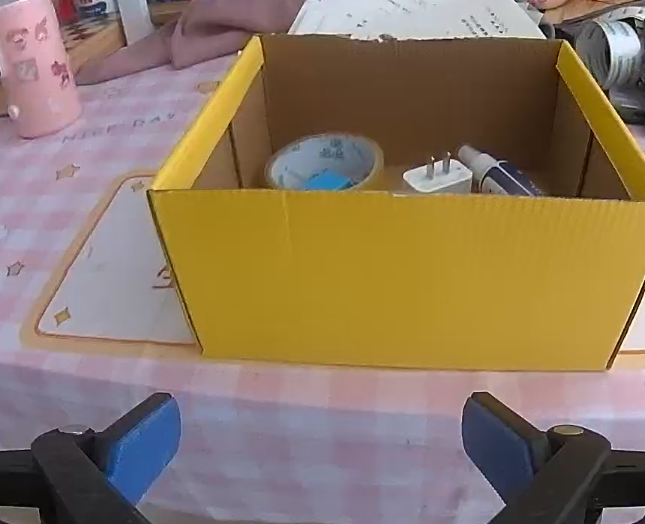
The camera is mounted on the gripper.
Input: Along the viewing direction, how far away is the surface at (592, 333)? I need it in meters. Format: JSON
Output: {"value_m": 0.267}
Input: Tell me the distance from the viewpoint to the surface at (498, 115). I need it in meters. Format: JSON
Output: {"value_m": 0.413}
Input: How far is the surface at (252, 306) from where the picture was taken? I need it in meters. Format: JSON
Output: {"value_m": 0.288}
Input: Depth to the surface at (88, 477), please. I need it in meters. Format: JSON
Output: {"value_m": 0.075}
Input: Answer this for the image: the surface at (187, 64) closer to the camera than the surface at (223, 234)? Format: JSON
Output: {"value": false}
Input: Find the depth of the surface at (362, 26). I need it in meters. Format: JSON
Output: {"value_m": 0.659}
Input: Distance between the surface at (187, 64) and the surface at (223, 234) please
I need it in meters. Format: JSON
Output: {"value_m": 0.509}
